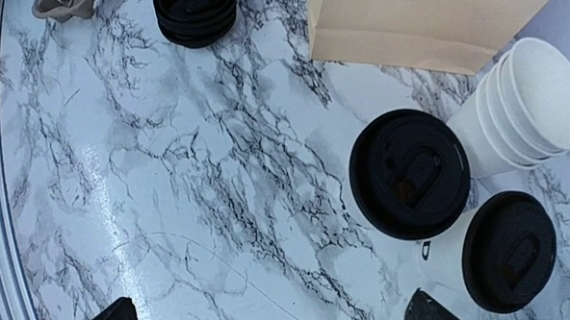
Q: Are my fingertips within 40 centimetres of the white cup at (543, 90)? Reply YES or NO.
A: YES
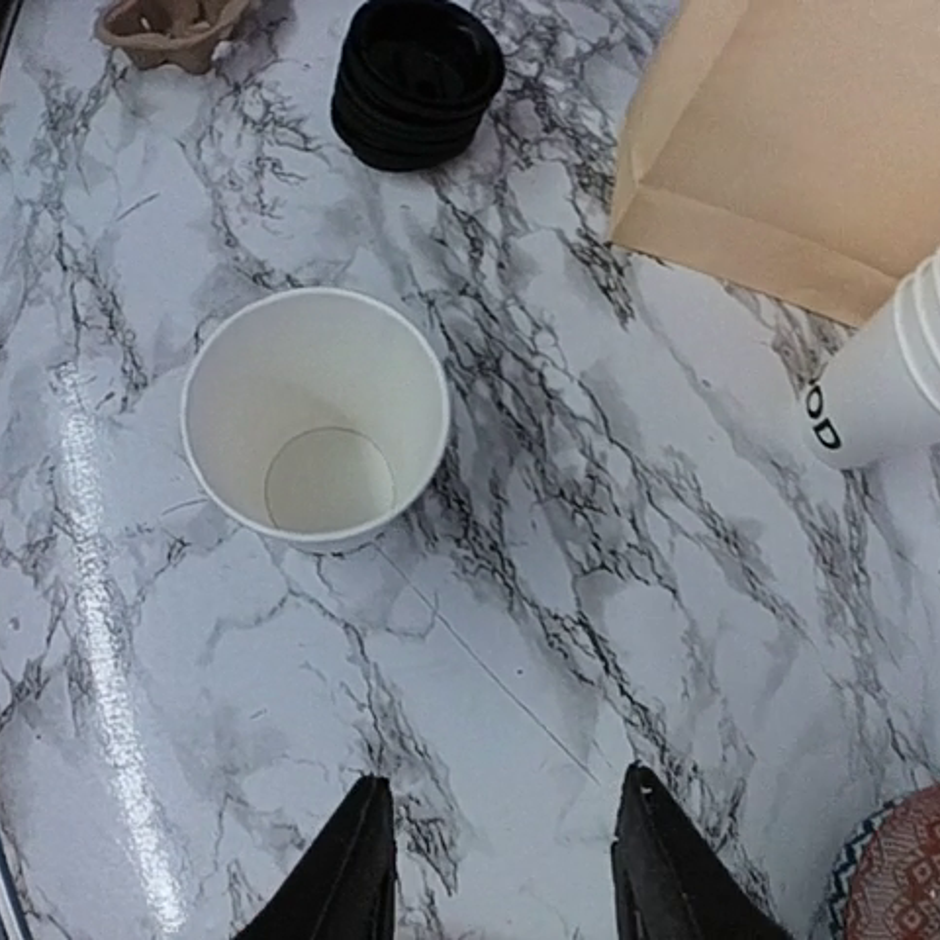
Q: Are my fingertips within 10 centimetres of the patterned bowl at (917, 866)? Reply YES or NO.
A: NO
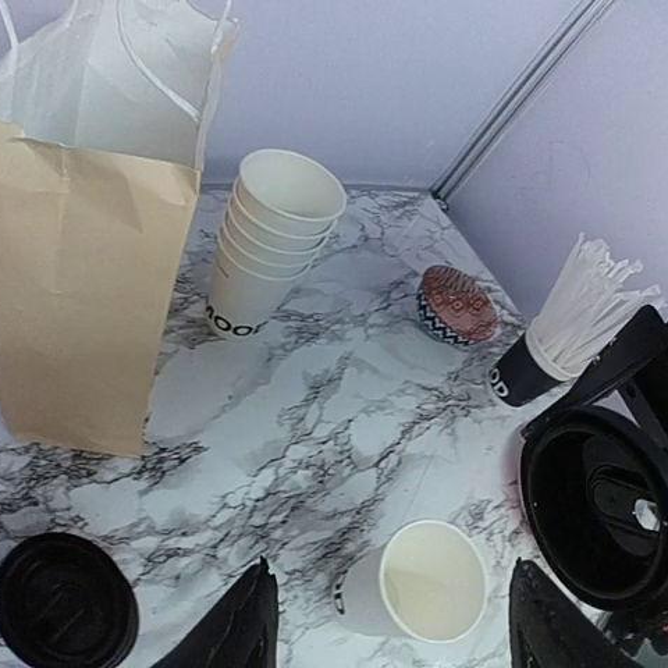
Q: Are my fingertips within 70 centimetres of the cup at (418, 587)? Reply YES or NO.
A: YES
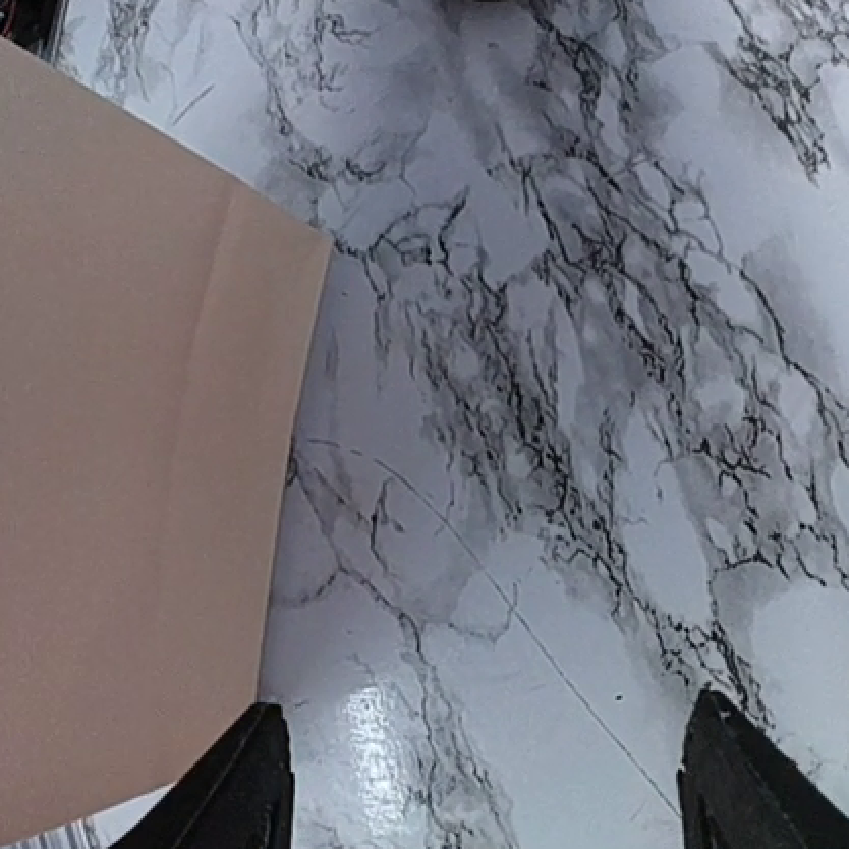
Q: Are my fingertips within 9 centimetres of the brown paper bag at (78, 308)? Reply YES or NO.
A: NO
